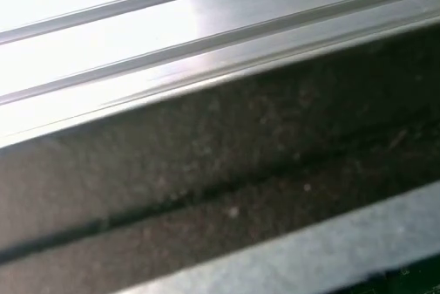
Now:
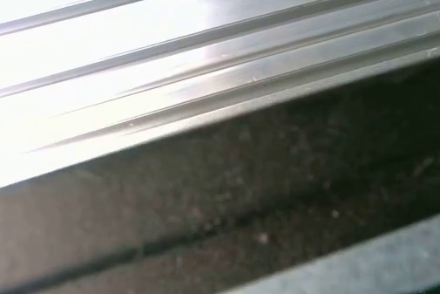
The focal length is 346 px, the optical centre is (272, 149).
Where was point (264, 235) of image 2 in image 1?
[234, 209]
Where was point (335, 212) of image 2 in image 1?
[307, 186]
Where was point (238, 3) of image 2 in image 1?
[237, 10]
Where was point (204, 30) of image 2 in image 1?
[203, 37]
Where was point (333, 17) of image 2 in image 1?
[331, 23]
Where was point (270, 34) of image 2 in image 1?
[269, 41]
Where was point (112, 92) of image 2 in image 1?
[112, 99]
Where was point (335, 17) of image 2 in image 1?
[333, 23]
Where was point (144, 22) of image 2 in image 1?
[144, 29]
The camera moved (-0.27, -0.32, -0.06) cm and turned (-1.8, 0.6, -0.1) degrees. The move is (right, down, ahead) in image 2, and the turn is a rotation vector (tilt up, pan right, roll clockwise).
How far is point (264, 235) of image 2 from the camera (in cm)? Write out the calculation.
Match in image 1: (234, 209)
Lens distortion: small
Corrected for the turn = (234, 209) rotated by (1.8, -0.6, 0.1) degrees = (230, 198)
Shift in y = 198 - 235 = -37 px
Pixels from centre = 198 - 149 = 49 px
Depth = (focal length * move down - pixels from centre * move ahead) / shift = (346 * (-0.32) - 49 * (-0.06)) / (-37) = (-110.72 - (-2.94)) / (-37) = -107.78 / (-37) = 2.9 cm
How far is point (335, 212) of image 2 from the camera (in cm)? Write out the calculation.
Match in image 1: (307, 186)
Lens distortion: small
Corrected for the turn = (307, 186) rotated by (1.8, -0.6, 0.1) degrees = (303, 175)
Shift in y = 175 - 212 = -37 px
Pixels from centre = 175 - 149 = 26 px
Depth = (focal length * move down - pixels from centre * move ahead) / shift = (346 * (-0.32) - 26 * (-0.06)) / (-37) = (-110.72 - (-1.56)) / (-37) = -109.16 / (-37) = 3.0 cm
